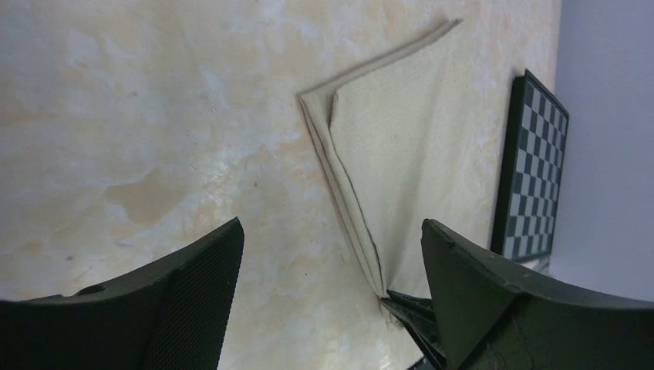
Depth ordering question: the spot at pixel (21, 289) in front of the spot at pixel (488, 72) relative to the camera? Yes or no?

Yes

Quick one: how much further out is the spot at pixel (465, 106) than the spot at pixel (311, 106)?

Around 173 mm deeper.

distance camera the spot at pixel (256, 247)

Roughly 238 mm from the viewpoint.

I'm wondering how far the spot at pixel (465, 106) is from the spot at pixel (256, 247).

roughly 332 mm

Please tell me the depth of the spot at pixel (111, 314) as seen from the camera.

I'd say 61 mm.

Report the depth value at the spot at pixel (230, 35).

It's roughly 209 mm from the lens.

